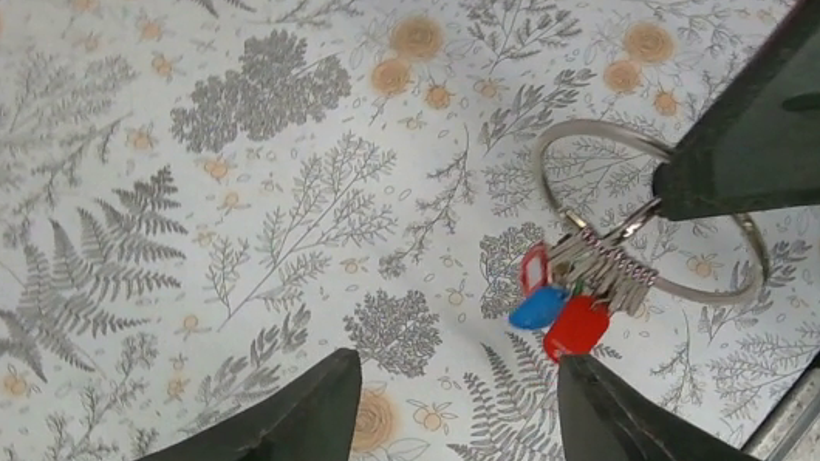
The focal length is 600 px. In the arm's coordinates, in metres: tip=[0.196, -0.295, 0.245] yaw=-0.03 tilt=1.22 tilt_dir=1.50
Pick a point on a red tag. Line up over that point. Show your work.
Red tag: pixel (582, 322)
Going straight down, the gripper lands at: (424, 448)
Error right in the image ≈ 0.055 m
Error up in the image ≈ 0.034 m
Image right, in the arm's axes = (cos(yaw), sin(yaw)) = (cos(-0.03), sin(-0.03)) = (1.000, -0.030)
Image up, in the arm's axes = (-sin(yaw), cos(yaw)) = (0.030, 1.000)
Move = error right × image right + error up × image up = 0.055 × (1.000, -0.030) + 0.034 × (0.030, 1.000) = (0.056, 0.032) m
Target = tip + move = (0.196, -0.295) + (0.056, 0.032) = (0.252, -0.263) m
Distance to move = √(0.056² + 0.032²) = 0.064 m
Lined up already (within 0.02 m)? 0.064 ≥ 0.02, so no
